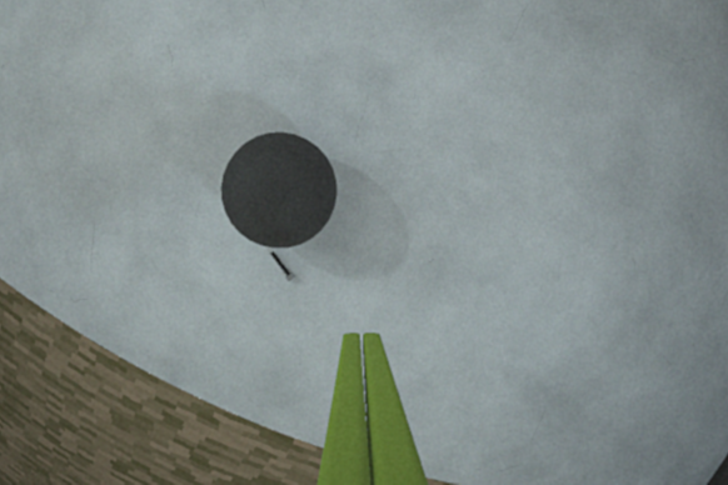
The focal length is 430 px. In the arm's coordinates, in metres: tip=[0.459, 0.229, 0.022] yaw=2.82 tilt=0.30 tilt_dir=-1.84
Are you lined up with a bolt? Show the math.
Bolt: at (283, 268)
Spot straight below the gripper: (355, 271)
Gap right in the image ≈ -0.041 m
Gap up in the image ≈ 0.002 m
Image right, in the arm's axes = (cos(yaw), sin(yaw)) = (cos(2.82), sin(2.82)) = (-0.949, 0.316)
Image up, in the arm's axes = (-sin(yaw), cos(yaw)) = (-0.316, -0.949)
Move = gap right × image right + gap up × image up = -0.041 × (-0.949, 0.316) + 0.002 × (-0.316, -0.949) = (0.038, -0.015) m
New position = tip + move = (0.459, 0.229) + (0.038, -0.015) = (0.497, 0.214) m
Length of the move = √(0.038² + (-0.015)²) = 0.041 m
Lined up (within 0.02 m)? 0.041 ≥ 0.02, so no
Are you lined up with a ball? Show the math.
Ball: at (279, 190)
Spot straight below the gripper: (355, 271)
Gap right in the image ≈ -0.034 m
Gap up in the image ≈ 0.050 m
Image right, in the arm's axes = (cos(yaw), sin(yaw)) = (cos(2.82), sin(2.82)) = (-0.949, 0.316)
Image up, in the arm's axes = (-sin(yaw), cos(yaw)) = (-0.316, -0.949)
Move = gap right × image right + gap up × image up = -0.034 × (-0.949, 0.316) + 0.050 × (-0.316, -0.949) = (0.016, -0.058) m
New position = tip + move = (0.459, 0.229) + (0.016, -0.058) = (0.475, 0.171) m
Length of the move = √(0.016² + (-0.058)²) = 0.060 m
Lined up (within 0.02 m)? 0.060 ≥ 0.02, so no
